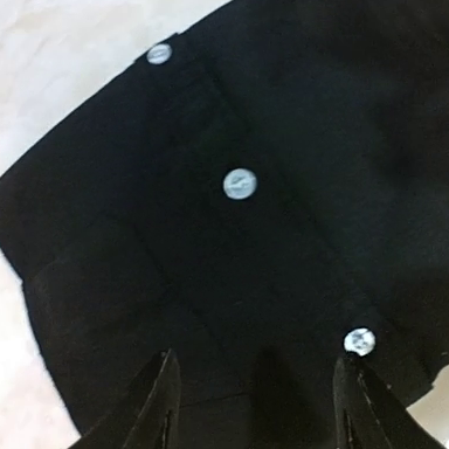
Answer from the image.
1. If I poke the right side of the white button @ (241, 182), as seen in the image, does it move closer to the silver button @ (160, 52)?
[1] no
[2] yes
2
2. Starting at the silver button @ (160, 52) and applying the offset to the white button @ (241, 182) twice, on which side of the white button @ (241, 182) do you land, left or right?
[1] right
[2] left
1
3. Suppose a toy car drives from the black cloth @ (428, 192) straight to the photo's left side. Does it have to cross the middle of the photo?
[1] yes
[2] no
1
